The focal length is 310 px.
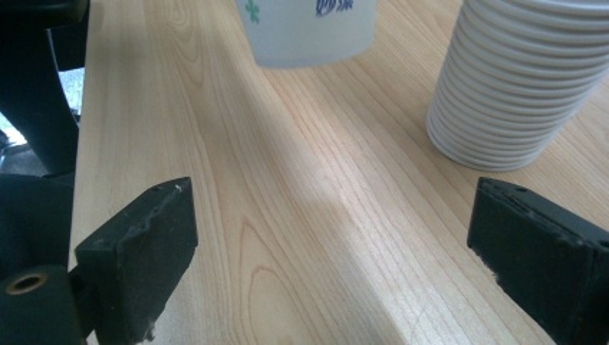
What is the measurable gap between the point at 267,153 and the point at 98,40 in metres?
0.254

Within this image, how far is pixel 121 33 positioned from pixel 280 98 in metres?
0.215

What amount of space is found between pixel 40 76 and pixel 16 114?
0.061 meters

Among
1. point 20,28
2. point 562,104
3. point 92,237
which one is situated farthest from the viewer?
point 20,28

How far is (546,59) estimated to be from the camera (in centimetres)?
12.9

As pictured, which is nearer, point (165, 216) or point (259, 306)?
point (165, 216)

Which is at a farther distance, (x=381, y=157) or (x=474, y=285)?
(x=381, y=157)

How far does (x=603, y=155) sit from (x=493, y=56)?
118 mm

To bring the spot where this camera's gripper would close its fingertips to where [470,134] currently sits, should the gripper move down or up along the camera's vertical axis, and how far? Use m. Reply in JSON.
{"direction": "up", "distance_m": 0.030}

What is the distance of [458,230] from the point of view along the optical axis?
0.168m

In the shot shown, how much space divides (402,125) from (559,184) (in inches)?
3.81

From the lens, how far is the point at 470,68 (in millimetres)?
155

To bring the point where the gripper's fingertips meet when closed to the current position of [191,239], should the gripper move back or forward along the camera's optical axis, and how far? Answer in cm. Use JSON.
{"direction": "back", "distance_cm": 2.1}

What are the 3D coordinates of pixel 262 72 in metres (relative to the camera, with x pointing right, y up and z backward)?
(-0.035, 0.086, -0.267)

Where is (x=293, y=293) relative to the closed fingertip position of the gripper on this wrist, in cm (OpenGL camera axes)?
(-1.4, -5.2, -4.3)

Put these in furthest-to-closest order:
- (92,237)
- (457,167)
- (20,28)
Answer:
(20,28) → (457,167) → (92,237)

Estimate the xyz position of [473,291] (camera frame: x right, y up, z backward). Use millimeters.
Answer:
(82, -57, -149)

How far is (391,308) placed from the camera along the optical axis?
148 millimetres

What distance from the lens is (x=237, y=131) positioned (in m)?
0.227

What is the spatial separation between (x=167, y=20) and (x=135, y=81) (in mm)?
106

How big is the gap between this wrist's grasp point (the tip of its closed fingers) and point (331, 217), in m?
0.069

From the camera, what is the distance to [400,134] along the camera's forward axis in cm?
21.3

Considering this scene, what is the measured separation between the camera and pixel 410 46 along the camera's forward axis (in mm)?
274

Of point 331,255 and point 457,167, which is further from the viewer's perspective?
point 457,167

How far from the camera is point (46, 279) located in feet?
0.174

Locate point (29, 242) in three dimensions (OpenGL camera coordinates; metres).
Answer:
(-0.204, -0.052, -0.231)

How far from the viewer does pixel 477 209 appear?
8.9 cm
